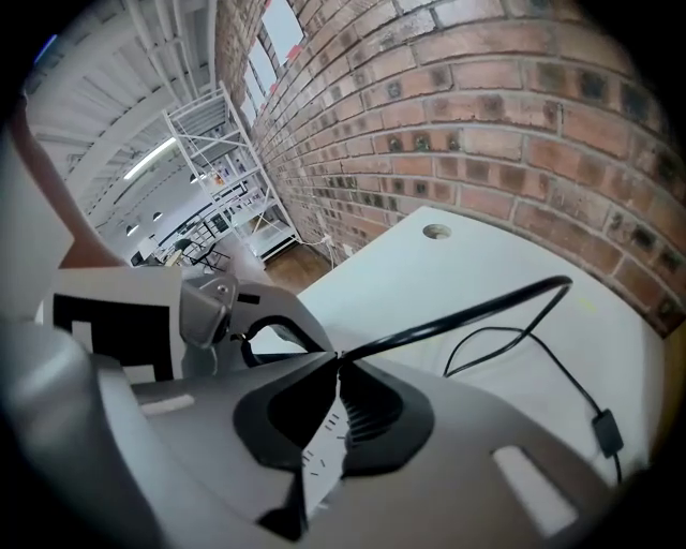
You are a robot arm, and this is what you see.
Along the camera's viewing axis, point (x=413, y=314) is 200 mm out.
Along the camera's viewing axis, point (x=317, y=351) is 140 mm out.
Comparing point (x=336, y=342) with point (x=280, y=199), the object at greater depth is point (x=280, y=199).
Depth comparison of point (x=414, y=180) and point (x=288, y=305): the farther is point (x=414, y=180).
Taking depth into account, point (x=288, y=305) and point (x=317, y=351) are 52 mm apart.
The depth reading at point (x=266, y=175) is 1416 mm.
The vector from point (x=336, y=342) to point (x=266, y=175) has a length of 1794 mm.
